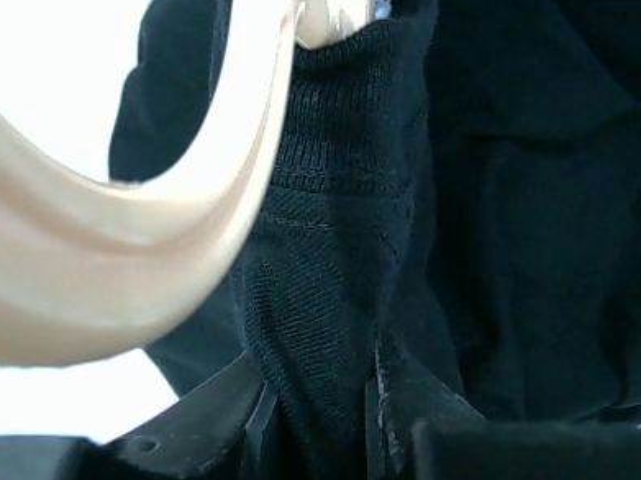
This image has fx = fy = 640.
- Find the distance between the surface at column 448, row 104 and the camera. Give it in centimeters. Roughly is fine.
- The surface at column 448, row 104 sits about 24 centimeters away.
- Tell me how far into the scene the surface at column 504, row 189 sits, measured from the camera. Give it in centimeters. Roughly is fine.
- 24 centimeters from the camera.
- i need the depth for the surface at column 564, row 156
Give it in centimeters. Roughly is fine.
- Estimated at 24 centimeters.
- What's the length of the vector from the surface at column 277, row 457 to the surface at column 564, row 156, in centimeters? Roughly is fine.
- Close to 19 centimeters.
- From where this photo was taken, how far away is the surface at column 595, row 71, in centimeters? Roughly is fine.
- Somewhere near 24 centimeters.
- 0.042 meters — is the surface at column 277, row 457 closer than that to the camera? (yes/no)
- No.
